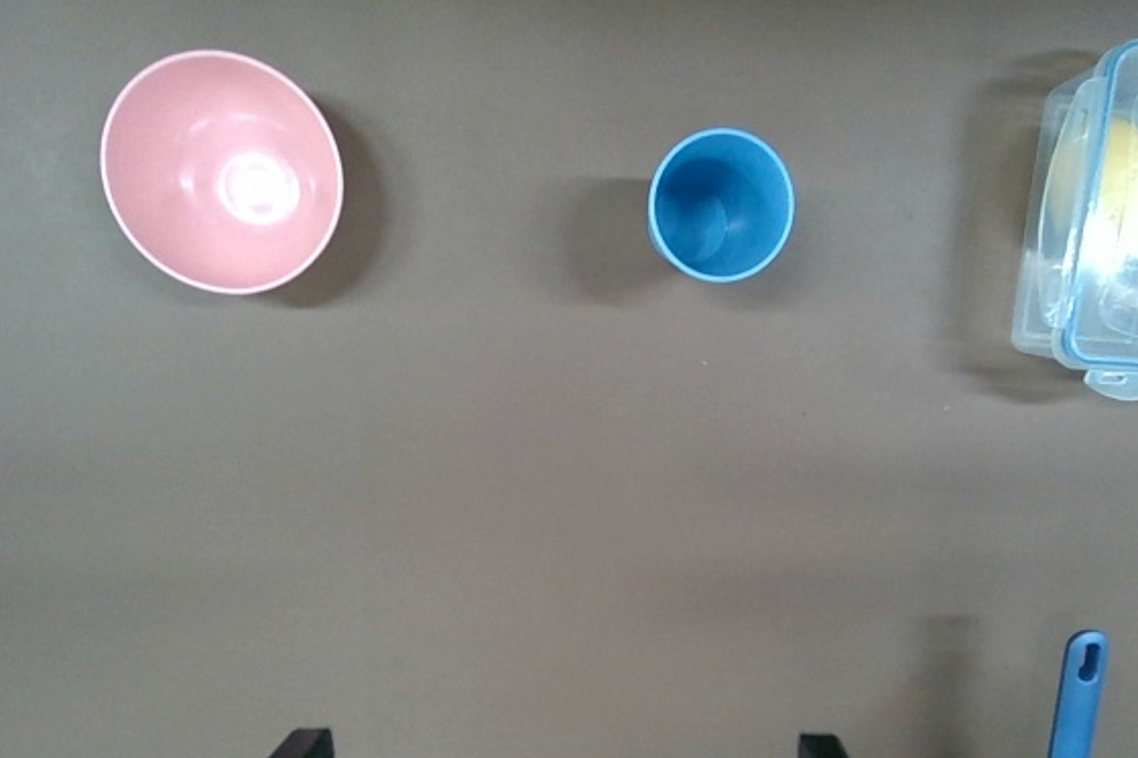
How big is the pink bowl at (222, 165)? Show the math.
Actual span ~ 13.5 cm
Edge pixels: (141, 251), (301, 91)
Span in the image = sqrt((301 - 141)**2 + (251 - 91)**2) = 226 px
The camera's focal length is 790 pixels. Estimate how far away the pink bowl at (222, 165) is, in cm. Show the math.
Distance = focal length * actual span / span in the image = 790 * 13.5 / 226 = 47.2 cm
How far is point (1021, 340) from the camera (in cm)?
57.6
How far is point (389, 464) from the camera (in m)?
0.551
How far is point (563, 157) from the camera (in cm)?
52.2
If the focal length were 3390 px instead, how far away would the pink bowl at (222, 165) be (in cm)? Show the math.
Distance = focal length * actual span / span in the image = 3390 * 13.5 / 226 = 202.5 cm
